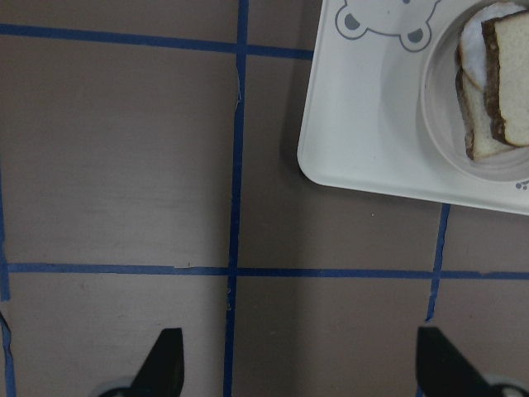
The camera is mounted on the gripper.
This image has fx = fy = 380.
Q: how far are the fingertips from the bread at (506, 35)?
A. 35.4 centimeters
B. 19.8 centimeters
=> A.
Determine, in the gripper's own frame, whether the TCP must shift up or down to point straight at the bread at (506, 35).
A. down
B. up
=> B.
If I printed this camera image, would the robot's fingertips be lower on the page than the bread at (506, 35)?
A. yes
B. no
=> A.
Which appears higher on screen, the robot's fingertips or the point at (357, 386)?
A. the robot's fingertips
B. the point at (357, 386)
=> A.
